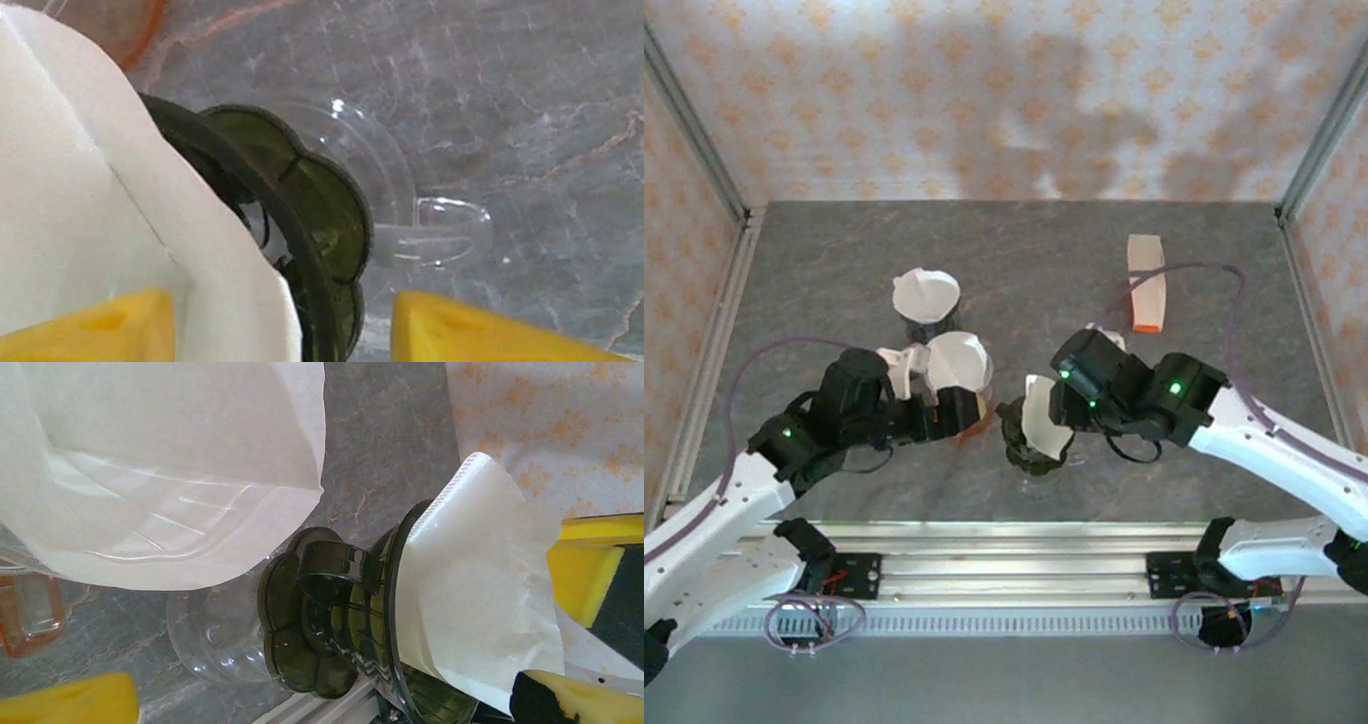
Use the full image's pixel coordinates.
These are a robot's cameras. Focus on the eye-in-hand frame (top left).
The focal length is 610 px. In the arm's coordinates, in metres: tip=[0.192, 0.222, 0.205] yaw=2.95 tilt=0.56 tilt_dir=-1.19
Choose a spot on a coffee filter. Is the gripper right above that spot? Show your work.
Coffee filter: pixel (13, 190)
Where the gripper would land: (318, 283)
Gap right in the image: about -0.050 m
Gap up in the image: about 0.019 m
Image right, in the arm's axes = (cos(yaw), sin(yaw)) = (cos(2.95), sin(2.95)) = (-0.982, 0.190)
Image up, in the arm's axes = (-sin(yaw), cos(yaw)) = (-0.190, -0.982)
Move = gap right * image right + gap up * image up = -0.050 * (-0.982, 0.190) + 0.019 * (-0.190, -0.982) = (0.045, -0.028) m
New position = tip + move = (0.192, 0.222) + (0.045, -0.028) = (0.237, 0.194) m
Distance to move = sqrt(0.045^2 + (-0.028)^2) = 0.053 m
Lined up (within 0.02 m)? 0.053 >= 0.02, so no
